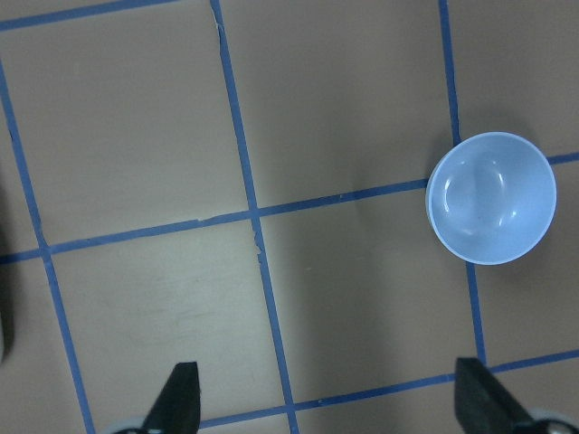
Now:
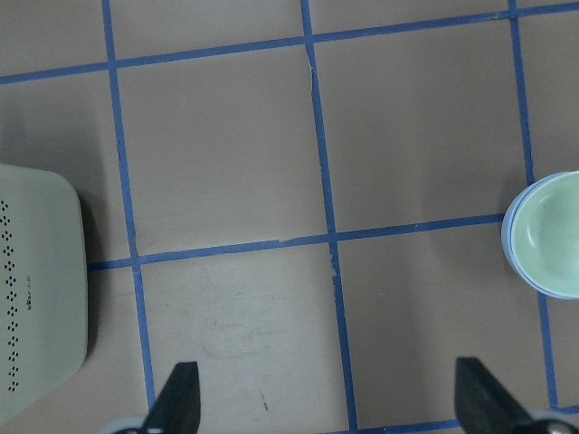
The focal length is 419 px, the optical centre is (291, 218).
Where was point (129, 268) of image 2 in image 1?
[39, 260]
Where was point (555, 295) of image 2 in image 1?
[478, 261]
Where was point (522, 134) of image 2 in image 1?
[448, 92]
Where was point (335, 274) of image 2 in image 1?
[259, 251]
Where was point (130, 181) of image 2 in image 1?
[28, 165]
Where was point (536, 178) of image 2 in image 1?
[461, 139]
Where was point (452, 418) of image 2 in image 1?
[386, 384]
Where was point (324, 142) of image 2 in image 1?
[238, 111]
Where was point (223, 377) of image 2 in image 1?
[152, 363]
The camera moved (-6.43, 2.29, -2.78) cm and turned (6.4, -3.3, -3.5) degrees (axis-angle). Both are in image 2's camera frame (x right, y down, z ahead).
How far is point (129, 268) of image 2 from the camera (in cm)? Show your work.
Match in image 1: (39, 260)
Lens distortion: small
With the camera's turn undone = (39, 260) rotated by (-6.4, 3.3, 3.5) degrees = (64, 291)
Shift in x = 64 - 129 = -65 px
Pixels from centre = 64 - 291 = -227 px
Depth = (focal length * move right - pixels from centre * move ahead) / shift = (419 * (-6.43) - (-227) * (-2.78)) / (-65) = (-2694.17 - 631.06) / (-65) = -3325.23 / (-65) = 51.2 cm
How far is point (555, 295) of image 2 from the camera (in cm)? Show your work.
Match in image 1: (478, 261)
Lens distortion: small
With the camera's turn undone = (478, 261) rotated by (-6.4, 3.3, 3.5) degrees = (507, 324)
Shift in x = 507 - 555 = -48 px
Pixels from centre = 507 - 291 = 216 px
Depth = (focal length * move right - pixels from centre * move ahead) / shift = (419 * (-6.43) - 216 * (-2.78)) / (-48) = (-2694.17 - (-600.48)) / (-48) = -2093.69 / (-48) = 43.6 cm
